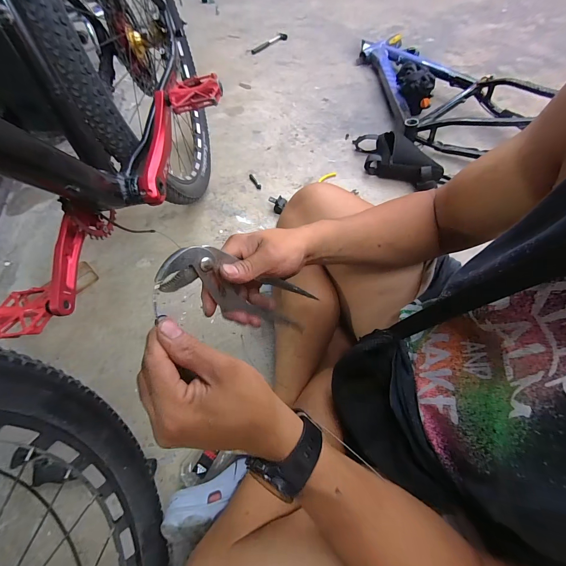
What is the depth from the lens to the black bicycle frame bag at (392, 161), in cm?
92.6
